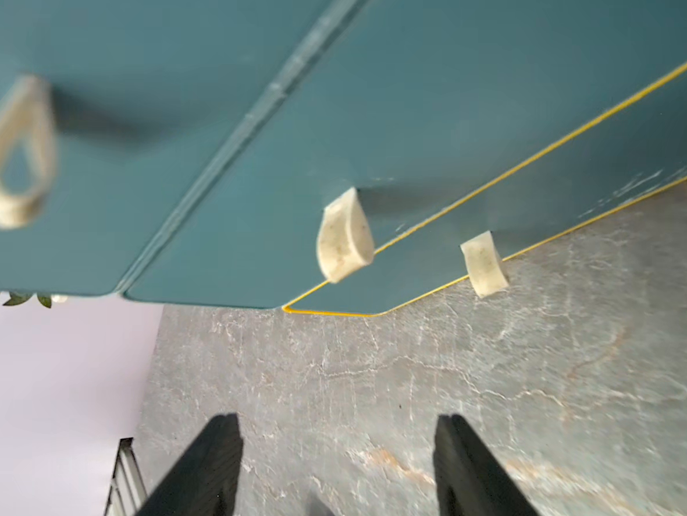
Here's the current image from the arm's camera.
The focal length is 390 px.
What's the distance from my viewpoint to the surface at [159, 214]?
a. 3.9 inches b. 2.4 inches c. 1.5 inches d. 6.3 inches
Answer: a
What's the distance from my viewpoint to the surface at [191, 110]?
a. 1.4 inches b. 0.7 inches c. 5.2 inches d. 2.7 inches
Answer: d
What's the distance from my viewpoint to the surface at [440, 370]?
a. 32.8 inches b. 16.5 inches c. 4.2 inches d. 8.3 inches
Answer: d
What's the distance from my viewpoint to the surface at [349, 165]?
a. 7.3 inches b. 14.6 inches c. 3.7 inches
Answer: c
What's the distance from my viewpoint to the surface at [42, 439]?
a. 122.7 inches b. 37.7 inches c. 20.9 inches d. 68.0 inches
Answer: c
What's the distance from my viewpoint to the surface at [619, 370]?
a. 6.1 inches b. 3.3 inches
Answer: a
